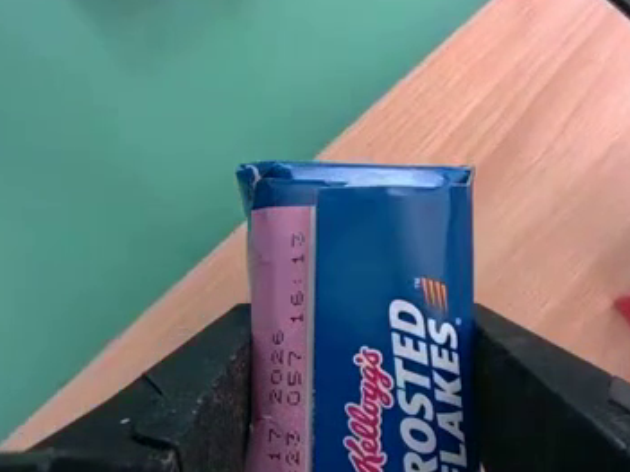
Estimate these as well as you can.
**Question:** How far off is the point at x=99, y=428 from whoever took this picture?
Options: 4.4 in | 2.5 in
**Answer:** 2.5 in

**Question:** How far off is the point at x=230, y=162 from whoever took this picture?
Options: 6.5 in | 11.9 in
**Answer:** 11.9 in

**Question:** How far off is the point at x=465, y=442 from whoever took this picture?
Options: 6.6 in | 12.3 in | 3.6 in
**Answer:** 3.6 in

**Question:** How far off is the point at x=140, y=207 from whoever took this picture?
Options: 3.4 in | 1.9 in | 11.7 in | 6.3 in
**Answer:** 11.7 in

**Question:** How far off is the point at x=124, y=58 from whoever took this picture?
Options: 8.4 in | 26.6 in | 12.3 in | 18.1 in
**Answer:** 12.3 in

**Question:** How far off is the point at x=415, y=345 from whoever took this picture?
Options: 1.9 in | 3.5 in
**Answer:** 3.5 in

